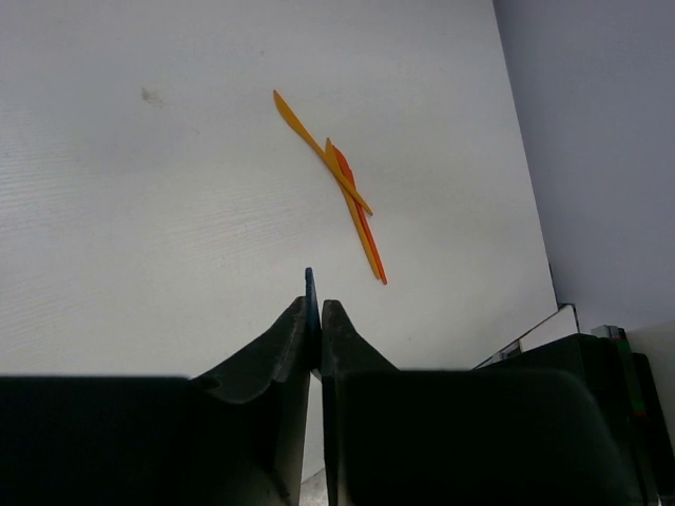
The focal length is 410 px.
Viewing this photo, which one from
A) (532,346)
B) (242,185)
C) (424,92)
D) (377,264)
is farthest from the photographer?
(532,346)

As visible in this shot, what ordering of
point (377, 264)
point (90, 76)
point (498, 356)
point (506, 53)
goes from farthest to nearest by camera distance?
point (506, 53) → point (498, 356) → point (377, 264) → point (90, 76)

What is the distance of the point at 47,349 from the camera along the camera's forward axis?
1.111 feet

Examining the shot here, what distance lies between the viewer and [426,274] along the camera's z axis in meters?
0.584

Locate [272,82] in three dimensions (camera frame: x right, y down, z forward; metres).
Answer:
(-0.069, -0.201, 0.466)

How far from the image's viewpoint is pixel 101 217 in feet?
1.200

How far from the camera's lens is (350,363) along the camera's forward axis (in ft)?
0.286

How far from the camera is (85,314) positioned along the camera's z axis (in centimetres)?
35.5

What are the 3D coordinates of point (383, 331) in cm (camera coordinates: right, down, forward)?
(6.5, 9.3, 53.5)

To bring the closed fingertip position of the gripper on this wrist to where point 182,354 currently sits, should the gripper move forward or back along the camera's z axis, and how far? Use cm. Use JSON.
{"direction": "forward", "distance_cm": 24.8}

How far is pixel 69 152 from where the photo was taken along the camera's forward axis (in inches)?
13.95

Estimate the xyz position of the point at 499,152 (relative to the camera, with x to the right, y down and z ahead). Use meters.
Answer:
(0.282, -0.182, 0.698)

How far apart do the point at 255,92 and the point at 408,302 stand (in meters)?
0.326

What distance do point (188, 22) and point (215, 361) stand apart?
34.6cm

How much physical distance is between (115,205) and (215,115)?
0.138 metres

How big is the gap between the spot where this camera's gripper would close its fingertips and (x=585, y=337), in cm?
10.6

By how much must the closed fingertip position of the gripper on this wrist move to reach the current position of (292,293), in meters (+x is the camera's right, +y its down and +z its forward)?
(-0.040, 0.022, 0.317)

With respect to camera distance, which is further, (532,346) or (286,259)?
(532,346)

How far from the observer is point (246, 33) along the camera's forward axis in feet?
1.482

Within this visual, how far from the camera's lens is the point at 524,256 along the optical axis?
72.0 centimetres

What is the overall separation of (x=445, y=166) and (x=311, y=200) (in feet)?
0.805

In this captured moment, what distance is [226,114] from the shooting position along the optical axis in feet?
1.424

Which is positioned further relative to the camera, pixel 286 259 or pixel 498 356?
pixel 498 356

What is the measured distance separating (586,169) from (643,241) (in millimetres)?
152

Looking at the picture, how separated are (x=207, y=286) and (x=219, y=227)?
0.203ft

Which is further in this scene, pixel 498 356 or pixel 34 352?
pixel 498 356

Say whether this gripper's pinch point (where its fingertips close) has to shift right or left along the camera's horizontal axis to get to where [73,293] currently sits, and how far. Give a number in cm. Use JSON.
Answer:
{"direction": "left", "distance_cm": 21.8}
